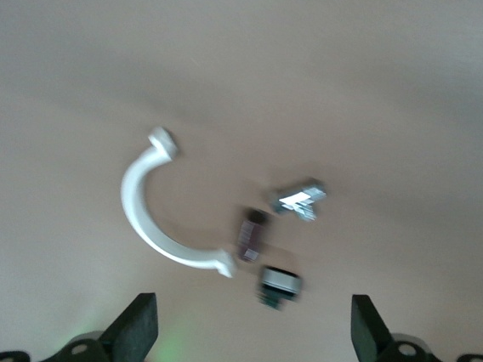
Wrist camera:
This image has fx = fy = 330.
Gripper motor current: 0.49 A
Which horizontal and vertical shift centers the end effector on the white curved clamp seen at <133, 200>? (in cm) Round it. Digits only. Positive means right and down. [-16, -3]
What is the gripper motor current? The gripper motor current is 0.49 A.
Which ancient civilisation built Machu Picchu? The Inca
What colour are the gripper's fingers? The gripper's fingers are black.
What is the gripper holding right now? Nothing
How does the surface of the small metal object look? Shiny and reflective
